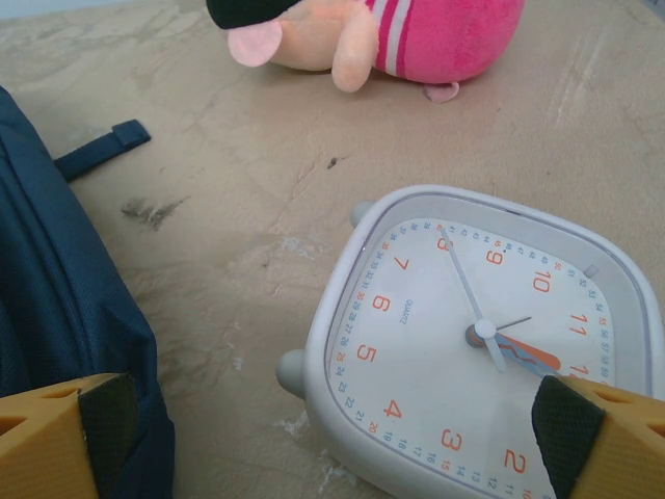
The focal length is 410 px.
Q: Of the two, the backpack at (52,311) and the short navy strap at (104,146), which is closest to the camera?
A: The backpack.
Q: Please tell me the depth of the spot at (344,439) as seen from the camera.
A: Approx. 9.9 cm.
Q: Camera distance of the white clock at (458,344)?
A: Approx. 11.3 cm.
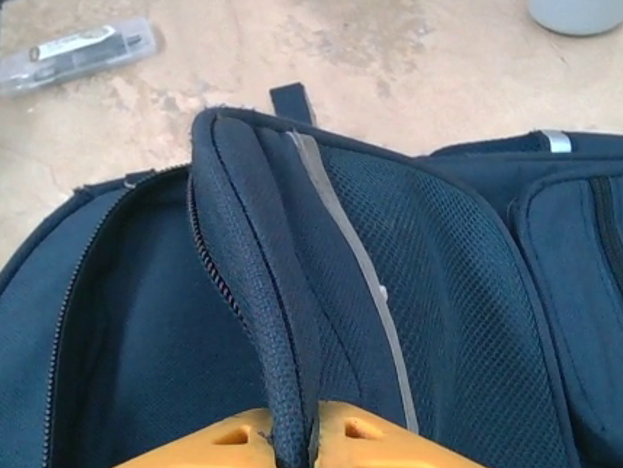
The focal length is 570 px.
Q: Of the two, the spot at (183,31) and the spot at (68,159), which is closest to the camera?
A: The spot at (68,159).
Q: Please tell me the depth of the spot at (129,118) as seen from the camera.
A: Approx. 43.2 cm.
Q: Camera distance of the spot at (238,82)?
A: Approx. 44.2 cm.
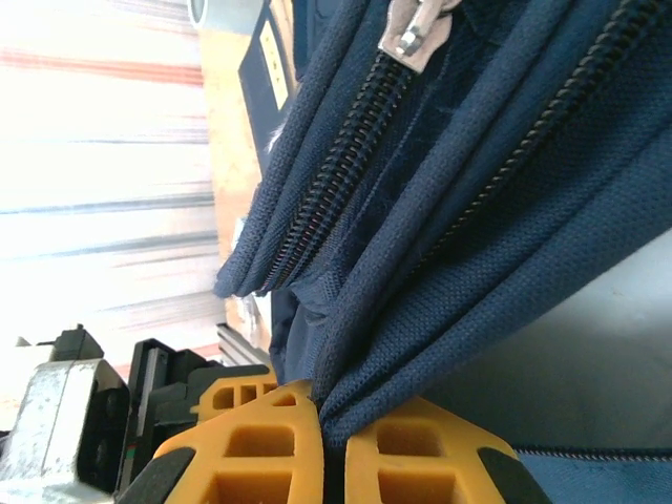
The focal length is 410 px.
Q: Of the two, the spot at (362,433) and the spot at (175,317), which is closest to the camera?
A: The spot at (362,433).
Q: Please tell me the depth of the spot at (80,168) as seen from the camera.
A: Approx. 65.8 cm.
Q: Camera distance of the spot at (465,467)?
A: Approx. 5.8 cm.
